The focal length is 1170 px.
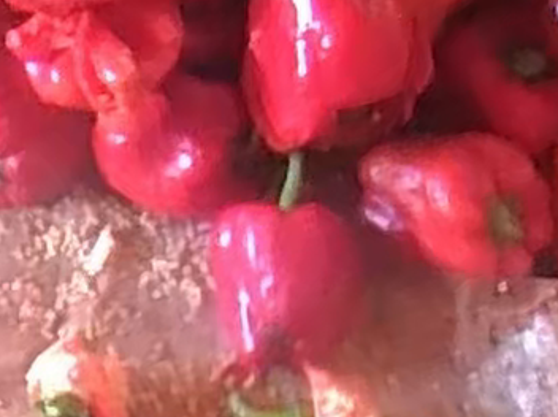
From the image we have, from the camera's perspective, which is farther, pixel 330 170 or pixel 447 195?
pixel 330 170

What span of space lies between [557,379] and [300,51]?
0.652ft

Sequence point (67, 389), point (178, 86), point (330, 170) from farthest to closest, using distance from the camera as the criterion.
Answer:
point (330, 170) > point (178, 86) > point (67, 389)

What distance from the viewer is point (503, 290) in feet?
1.926

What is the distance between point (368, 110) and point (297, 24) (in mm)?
58

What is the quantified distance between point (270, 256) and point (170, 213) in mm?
74

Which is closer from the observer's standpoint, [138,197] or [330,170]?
[138,197]

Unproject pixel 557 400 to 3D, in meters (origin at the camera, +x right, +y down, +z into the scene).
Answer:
(0.131, 0.091, 0.574)

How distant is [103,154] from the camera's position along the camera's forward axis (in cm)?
60.1

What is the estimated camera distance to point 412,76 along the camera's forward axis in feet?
1.842

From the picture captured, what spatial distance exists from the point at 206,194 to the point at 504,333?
0.551ft

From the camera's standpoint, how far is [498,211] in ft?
1.935

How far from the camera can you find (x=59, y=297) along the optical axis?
0.616 metres

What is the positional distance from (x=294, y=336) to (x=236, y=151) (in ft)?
0.345

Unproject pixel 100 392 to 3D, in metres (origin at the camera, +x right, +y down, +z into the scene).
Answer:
(-0.084, 0.087, 0.547)

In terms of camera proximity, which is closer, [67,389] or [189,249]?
[67,389]

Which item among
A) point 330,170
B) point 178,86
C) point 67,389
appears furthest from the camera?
point 330,170

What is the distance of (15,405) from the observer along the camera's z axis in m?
0.573

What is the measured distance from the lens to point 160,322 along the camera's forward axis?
61.3 cm

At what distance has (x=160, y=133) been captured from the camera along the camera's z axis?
590 millimetres

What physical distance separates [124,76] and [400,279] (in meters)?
0.175

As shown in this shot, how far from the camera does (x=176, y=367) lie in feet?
1.968

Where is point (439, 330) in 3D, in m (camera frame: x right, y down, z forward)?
(0.081, 0.062, 0.608)
